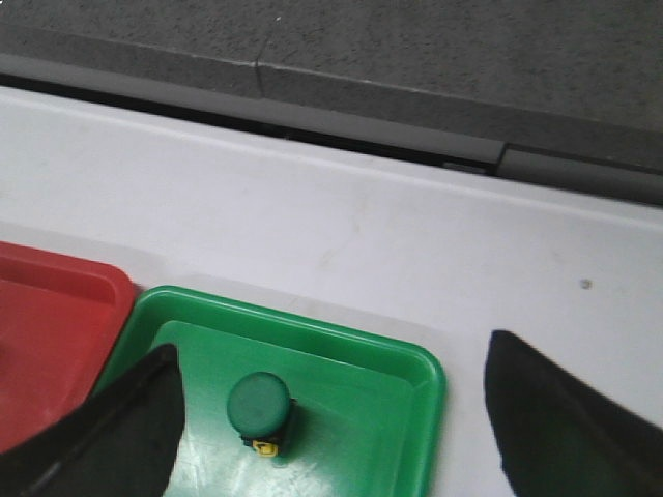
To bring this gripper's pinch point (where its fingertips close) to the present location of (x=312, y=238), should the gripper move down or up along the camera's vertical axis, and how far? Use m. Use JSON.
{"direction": "up", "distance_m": 0.030}

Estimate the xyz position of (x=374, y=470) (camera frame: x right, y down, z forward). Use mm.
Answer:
(33, 165, 361)

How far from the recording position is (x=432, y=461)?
36.4 centimetres

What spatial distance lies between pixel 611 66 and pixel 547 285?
0.187 meters

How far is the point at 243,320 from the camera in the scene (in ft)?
1.314

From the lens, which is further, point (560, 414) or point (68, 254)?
point (68, 254)

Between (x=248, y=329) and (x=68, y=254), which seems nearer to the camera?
(x=248, y=329)

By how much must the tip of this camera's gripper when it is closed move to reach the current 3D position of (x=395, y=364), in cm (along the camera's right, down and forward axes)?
(4.8, 6.5, 27.0)

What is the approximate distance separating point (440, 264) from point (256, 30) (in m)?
0.266

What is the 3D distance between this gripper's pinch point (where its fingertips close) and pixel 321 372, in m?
0.291

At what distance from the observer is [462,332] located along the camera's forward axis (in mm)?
412

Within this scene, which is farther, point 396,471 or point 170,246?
point 170,246

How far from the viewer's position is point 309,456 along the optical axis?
1.207ft

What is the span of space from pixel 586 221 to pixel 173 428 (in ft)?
1.467

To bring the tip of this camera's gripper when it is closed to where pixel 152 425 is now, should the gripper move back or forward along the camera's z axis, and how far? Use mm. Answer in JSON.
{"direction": "back", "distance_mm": 22}

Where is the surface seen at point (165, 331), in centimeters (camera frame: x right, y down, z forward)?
(-13.3, 7.8, 41.8)

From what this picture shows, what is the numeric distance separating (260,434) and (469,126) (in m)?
0.293

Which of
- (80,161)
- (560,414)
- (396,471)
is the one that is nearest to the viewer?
(560,414)

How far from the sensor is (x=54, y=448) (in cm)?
7.4

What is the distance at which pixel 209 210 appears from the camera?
1.581 ft

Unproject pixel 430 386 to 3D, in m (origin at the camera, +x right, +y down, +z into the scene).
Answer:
(0.073, 0.108, 0.367)

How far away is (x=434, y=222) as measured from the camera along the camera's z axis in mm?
467

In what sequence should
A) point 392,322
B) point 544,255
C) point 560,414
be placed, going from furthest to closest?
point 544,255 → point 392,322 → point 560,414

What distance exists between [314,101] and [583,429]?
41.2 centimetres

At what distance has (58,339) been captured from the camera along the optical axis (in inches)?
16.66

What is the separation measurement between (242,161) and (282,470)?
288mm

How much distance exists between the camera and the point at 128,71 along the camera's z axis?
48.7 cm
